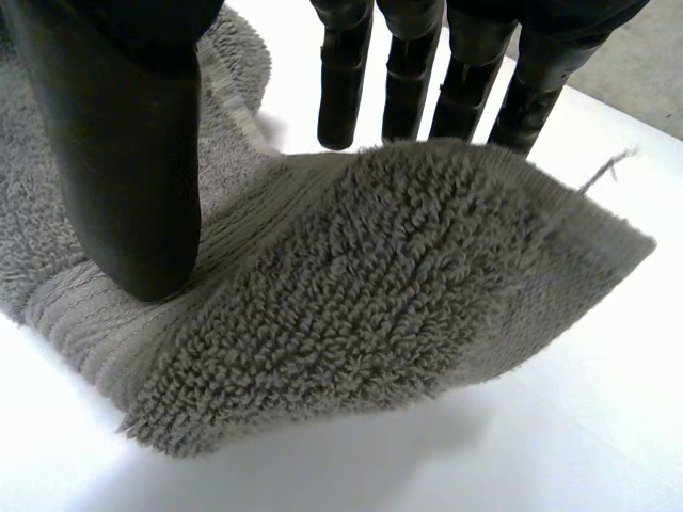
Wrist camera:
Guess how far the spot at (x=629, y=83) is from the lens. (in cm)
54.0 cm

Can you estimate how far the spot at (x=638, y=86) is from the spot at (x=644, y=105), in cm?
2.5 cm

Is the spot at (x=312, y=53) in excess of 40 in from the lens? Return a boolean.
false

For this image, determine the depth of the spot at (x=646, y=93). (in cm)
53.5 cm

